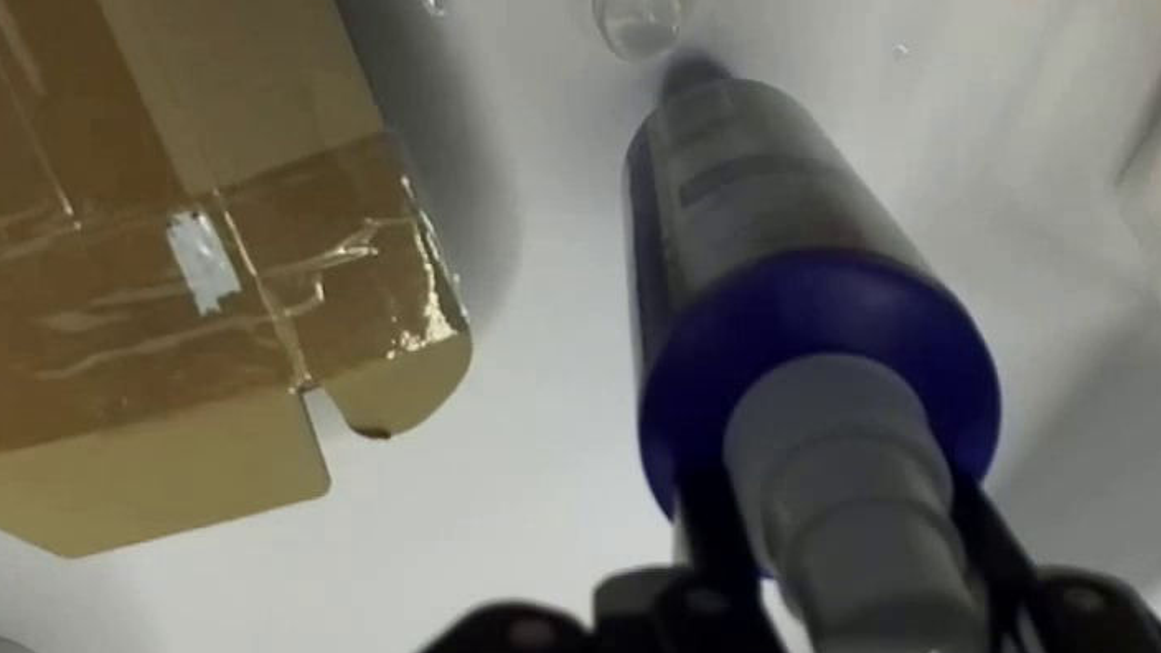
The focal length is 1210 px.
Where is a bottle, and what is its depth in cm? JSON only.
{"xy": [820, 378], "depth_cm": 15.5}
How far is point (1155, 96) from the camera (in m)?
0.327
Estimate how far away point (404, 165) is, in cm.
28.1
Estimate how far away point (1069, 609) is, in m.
0.125
